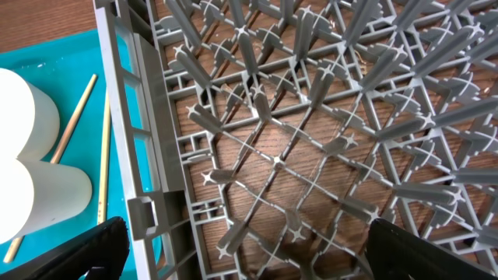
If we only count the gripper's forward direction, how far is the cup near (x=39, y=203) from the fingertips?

Around 100 millimetres

